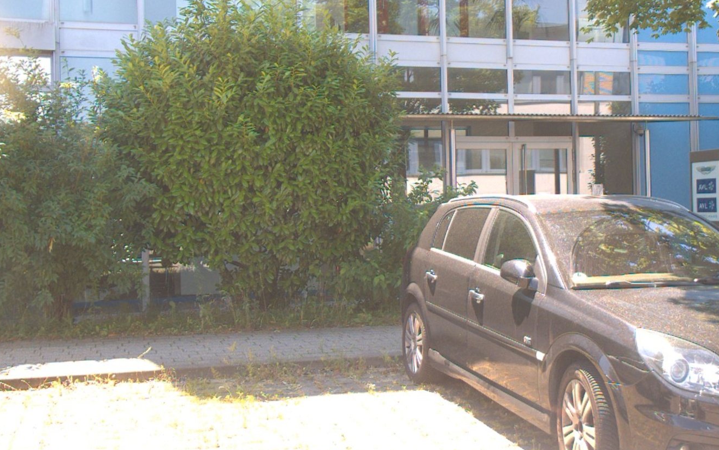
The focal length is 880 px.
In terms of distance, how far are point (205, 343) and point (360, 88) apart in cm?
364

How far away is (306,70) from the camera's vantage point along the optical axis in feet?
31.4

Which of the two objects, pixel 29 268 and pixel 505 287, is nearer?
pixel 505 287

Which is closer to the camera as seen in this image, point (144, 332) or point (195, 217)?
point (144, 332)

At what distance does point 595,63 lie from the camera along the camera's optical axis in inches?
600

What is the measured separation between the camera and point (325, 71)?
1029 centimetres

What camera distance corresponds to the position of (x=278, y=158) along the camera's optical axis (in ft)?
31.4

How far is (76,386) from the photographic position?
23.5ft

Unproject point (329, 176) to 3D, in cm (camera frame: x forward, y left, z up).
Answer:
(983, 33, 52)

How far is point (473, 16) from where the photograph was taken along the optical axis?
19.5 metres

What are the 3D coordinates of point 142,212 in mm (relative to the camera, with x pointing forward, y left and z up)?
(9994, 2408, 134)

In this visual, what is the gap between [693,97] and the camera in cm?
1564

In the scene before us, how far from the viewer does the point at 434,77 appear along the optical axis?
15.8 meters

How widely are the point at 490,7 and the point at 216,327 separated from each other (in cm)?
1243

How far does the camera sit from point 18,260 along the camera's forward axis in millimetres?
8834

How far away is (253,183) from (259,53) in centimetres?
146

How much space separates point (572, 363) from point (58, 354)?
5173mm

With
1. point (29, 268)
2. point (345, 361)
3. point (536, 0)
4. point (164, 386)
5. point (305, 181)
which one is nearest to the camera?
point (164, 386)

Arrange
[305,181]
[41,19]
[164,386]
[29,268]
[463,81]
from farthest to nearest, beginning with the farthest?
[463,81], [41,19], [305,181], [29,268], [164,386]

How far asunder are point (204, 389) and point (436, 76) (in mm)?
9606

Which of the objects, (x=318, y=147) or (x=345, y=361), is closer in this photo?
(x=345, y=361)

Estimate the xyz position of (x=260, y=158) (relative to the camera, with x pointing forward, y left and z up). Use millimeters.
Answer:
(9430, 1049, 677)

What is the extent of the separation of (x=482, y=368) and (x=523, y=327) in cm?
103
